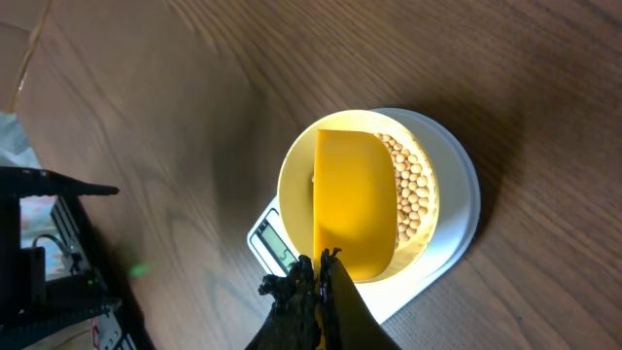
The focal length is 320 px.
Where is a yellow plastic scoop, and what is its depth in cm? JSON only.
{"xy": [355, 194], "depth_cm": 11.6}
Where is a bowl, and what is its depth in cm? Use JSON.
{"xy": [355, 121], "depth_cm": 22.2}
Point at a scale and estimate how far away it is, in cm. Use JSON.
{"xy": [387, 293], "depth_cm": 26.0}
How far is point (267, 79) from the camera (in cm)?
35.7
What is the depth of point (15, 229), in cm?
26.0
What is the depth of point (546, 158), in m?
0.227
